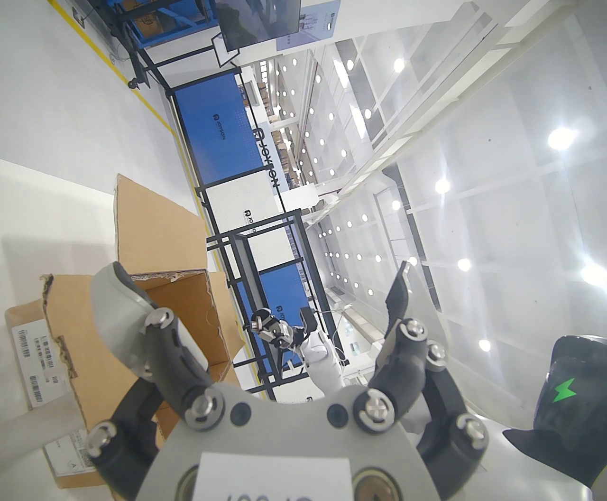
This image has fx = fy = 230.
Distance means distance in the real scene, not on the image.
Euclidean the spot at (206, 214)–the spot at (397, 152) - 167.1 in
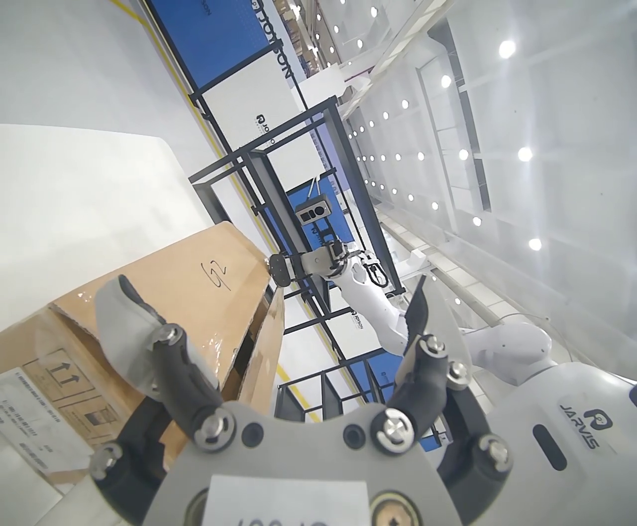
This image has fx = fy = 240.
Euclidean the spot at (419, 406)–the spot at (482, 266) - 240.8 in
